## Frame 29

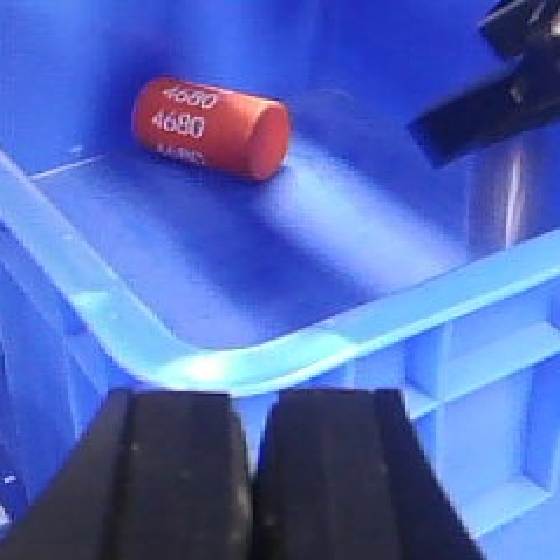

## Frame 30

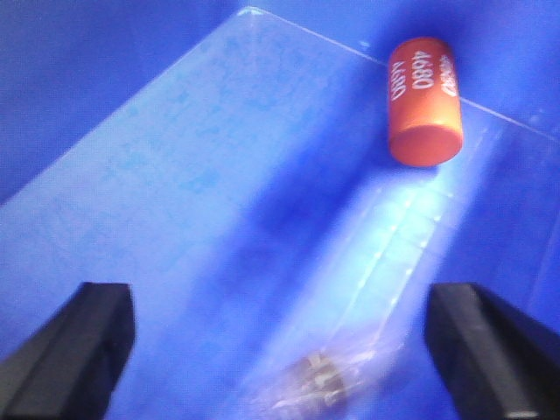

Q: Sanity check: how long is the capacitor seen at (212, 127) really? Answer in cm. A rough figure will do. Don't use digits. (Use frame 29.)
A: nine centimetres
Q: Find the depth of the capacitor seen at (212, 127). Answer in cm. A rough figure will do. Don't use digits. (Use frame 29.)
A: sixty-three centimetres
